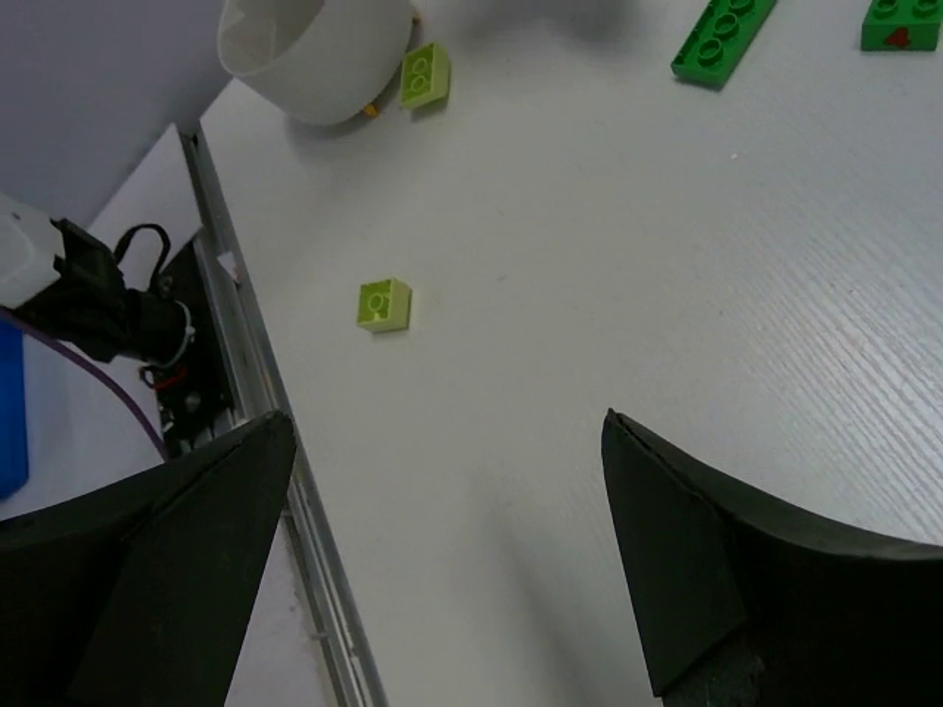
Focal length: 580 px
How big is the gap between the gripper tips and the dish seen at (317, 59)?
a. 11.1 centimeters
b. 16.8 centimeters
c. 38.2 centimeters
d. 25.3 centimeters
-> c
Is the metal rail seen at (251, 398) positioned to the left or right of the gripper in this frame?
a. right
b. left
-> b
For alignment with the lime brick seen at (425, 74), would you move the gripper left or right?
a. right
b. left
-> b
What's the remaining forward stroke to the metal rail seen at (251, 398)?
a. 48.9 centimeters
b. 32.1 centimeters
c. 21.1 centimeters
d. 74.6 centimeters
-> c
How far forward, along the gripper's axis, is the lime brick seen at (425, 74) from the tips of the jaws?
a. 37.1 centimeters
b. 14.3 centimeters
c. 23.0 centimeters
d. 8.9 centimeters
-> a
